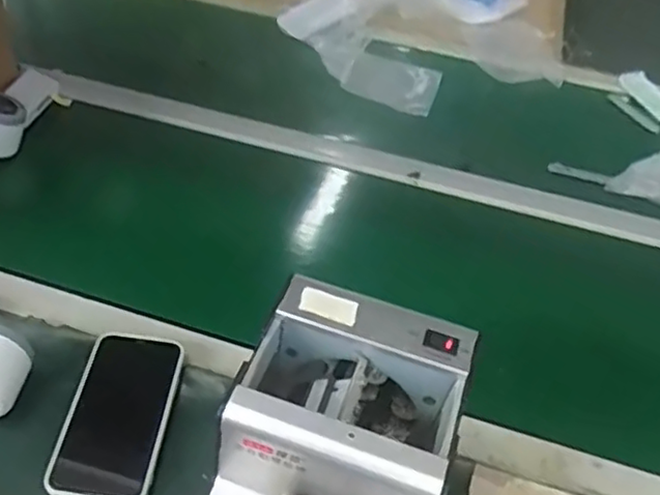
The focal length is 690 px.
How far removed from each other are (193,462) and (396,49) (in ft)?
2.325

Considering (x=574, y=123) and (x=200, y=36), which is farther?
(x=200, y=36)

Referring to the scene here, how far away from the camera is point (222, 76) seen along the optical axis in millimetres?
1710

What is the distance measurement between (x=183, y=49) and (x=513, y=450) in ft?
4.287

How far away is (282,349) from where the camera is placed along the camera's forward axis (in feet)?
1.444

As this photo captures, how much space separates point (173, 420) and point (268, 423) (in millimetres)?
167

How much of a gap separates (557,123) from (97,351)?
720 mm

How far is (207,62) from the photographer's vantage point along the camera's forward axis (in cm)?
165.4

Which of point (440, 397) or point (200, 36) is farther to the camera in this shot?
point (200, 36)

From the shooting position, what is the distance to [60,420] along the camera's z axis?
1.595 feet

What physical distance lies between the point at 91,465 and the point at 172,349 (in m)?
0.114

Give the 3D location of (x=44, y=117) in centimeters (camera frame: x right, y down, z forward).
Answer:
(-34.1, -15.4, 80.4)

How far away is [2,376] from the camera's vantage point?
1.582ft

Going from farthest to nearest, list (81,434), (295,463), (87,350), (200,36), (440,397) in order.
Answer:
1. (200,36)
2. (87,350)
3. (81,434)
4. (440,397)
5. (295,463)

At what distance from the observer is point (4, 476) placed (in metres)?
0.455

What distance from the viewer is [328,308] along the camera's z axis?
1.395 ft

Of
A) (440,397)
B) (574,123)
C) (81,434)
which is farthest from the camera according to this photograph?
(574,123)

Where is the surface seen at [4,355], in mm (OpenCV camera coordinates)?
(-241, 80, 483)

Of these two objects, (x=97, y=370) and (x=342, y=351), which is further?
(x=97, y=370)

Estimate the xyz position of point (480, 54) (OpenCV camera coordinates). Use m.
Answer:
(0.218, -0.283, 1.073)

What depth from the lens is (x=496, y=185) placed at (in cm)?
82.5

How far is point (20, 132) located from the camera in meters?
0.780

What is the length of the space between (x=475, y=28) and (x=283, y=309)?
2.744ft
